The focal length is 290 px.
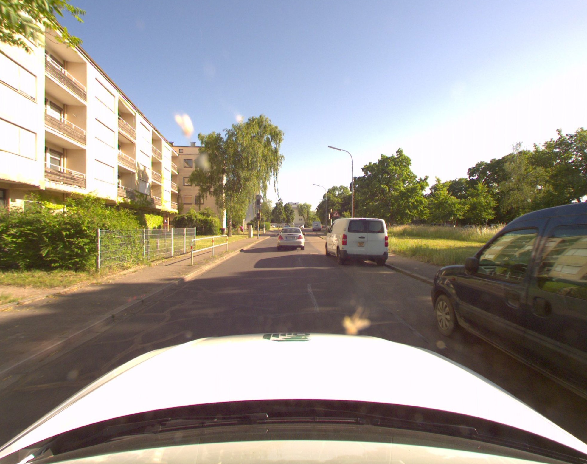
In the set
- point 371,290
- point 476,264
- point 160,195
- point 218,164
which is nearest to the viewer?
point 476,264

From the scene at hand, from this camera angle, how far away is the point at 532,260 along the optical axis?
106 inches

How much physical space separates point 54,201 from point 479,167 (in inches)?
2974

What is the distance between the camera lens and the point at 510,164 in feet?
197

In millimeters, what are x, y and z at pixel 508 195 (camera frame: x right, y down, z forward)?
(40066, -6819, 55392)

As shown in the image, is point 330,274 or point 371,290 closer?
point 371,290

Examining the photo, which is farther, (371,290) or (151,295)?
(371,290)

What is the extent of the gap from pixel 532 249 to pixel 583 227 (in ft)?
1.40

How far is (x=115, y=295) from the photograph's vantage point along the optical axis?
244 inches

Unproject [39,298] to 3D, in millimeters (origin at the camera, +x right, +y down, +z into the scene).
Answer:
(-5085, 1314, 5625)

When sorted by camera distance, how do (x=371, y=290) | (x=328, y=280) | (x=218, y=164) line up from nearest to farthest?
1. (x=371, y=290)
2. (x=328, y=280)
3. (x=218, y=164)

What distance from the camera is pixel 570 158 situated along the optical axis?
1265 inches

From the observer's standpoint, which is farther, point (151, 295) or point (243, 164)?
point (243, 164)

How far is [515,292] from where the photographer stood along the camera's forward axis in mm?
2819

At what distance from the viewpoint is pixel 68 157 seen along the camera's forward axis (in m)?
17.8

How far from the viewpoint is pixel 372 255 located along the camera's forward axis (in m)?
11.1

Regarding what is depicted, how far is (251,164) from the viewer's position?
93.1ft

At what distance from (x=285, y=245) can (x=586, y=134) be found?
32.6 m

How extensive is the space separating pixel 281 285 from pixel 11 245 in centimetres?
719

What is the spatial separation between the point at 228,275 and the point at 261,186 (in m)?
25.0

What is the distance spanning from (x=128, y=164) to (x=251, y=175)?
1132 cm

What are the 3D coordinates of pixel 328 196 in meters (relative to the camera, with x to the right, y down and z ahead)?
(8.90, -8.98, 74.52)

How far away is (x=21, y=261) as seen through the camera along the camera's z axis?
293 inches
